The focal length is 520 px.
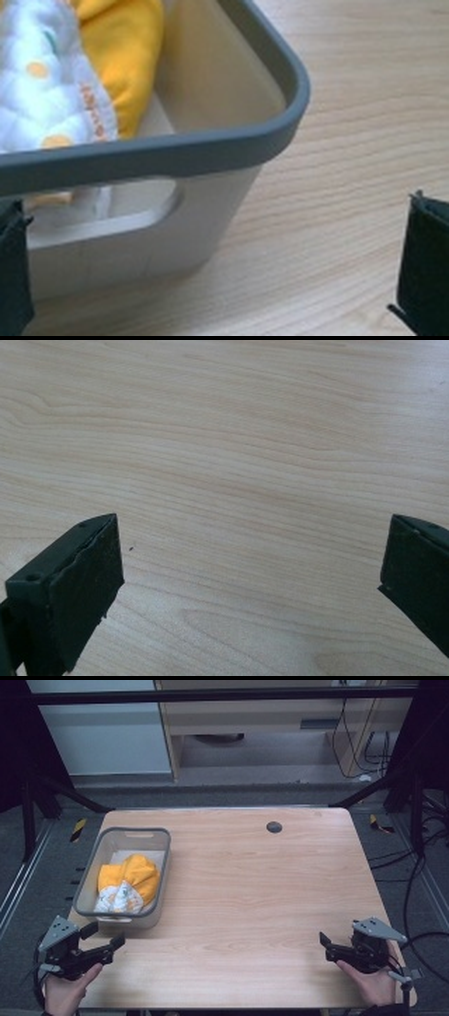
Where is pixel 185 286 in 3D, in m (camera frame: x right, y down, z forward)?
(-0.017, 0.051, 0.220)

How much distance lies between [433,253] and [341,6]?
38.3 cm

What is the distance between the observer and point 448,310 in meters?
0.09

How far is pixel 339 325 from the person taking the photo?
0.745 ft

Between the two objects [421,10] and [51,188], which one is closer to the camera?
[51,188]

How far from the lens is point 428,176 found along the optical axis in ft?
1.03

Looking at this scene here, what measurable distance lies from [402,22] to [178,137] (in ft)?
1.16

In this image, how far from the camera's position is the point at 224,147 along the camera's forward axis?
155 millimetres

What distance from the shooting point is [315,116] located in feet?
1.07

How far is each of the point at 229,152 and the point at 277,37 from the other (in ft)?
0.21

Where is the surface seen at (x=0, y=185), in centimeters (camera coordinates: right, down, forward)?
(-5.7, 0.5, 12.8)

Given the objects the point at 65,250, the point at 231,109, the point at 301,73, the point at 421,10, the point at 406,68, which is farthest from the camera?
the point at 421,10

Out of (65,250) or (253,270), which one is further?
(253,270)

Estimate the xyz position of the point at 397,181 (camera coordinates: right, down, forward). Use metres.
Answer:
(0.095, 0.008, 0.304)

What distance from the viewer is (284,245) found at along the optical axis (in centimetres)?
24.9

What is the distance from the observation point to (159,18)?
0.26 metres

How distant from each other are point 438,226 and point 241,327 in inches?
5.39

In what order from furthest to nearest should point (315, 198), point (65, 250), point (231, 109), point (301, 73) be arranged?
point (315, 198) > point (231, 109) > point (301, 73) > point (65, 250)

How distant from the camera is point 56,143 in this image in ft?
0.50

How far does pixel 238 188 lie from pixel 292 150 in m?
0.12

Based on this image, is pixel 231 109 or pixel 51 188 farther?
pixel 231 109

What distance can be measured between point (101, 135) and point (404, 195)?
17.2cm

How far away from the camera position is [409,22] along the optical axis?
0.45 metres
